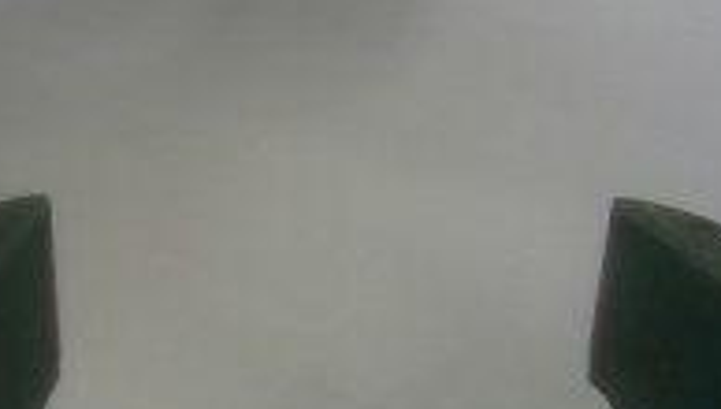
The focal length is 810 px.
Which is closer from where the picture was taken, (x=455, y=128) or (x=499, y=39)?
(x=455, y=128)

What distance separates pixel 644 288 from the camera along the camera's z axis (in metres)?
0.094

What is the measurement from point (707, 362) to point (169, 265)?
0.148 m

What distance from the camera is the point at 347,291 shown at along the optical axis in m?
0.200

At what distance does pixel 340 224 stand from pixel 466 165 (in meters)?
0.040

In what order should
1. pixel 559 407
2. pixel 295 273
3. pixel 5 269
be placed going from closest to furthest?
pixel 5 269
pixel 559 407
pixel 295 273

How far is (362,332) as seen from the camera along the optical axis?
191mm

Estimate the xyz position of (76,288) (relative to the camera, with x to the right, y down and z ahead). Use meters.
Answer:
(-0.074, 0.022, 0.203)

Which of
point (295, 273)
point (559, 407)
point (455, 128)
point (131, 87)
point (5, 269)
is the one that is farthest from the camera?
point (131, 87)

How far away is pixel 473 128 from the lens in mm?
240

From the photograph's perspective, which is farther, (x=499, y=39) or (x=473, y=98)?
(x=499, y=39)

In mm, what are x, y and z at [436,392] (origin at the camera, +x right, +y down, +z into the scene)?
(16, 41, 180)

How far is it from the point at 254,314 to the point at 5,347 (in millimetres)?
117

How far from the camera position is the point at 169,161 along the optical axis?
0.235 m

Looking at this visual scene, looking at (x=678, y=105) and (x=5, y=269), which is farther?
(x=678, y=105)

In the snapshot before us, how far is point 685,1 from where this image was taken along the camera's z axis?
27.9 centimetres

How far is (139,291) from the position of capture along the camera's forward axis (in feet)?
0.661

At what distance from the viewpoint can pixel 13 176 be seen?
0.766 feet

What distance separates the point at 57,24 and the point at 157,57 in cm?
5.1

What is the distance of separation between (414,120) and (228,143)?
5.6 centimetres

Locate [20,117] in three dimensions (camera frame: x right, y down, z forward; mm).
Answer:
(-112, -29, 253)

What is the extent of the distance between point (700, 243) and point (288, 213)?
0.461ft

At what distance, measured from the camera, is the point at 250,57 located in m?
0.270
